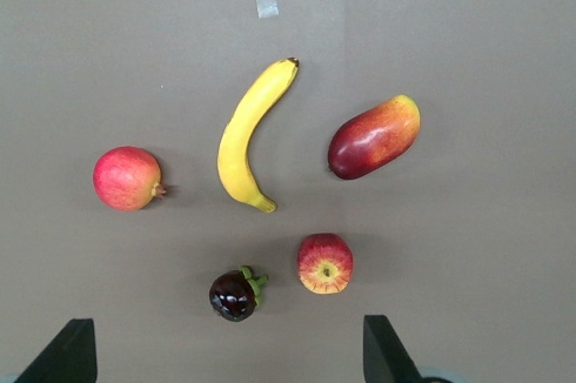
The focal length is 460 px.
With a gradient filter shading the upper part of the frame, which of the apple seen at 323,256 or the banana receives heavier shading?
the banana
Suppose the banana and the pinkish-red round fruit seen at 128,173 trade spots. Would the banana then be the one farther right in the image?
no
Is the apple inside a full-height crop that spans from the image's left edge to the gripper?
no
Held up as a printed transparency and seen from its printed side, which side of the pinkish-red round fruit seen at 128,173 would the banana be on, right or left?
right
If you spun the picture half a turn, which of the apple or the pinkish-red round fruit seen at 128,173 would sit higher in the frame?
the apple
On which side of the apple, right or left as the camera sees it, should a brace go so it doesn't tip when the gripper pushes it sideways?
right
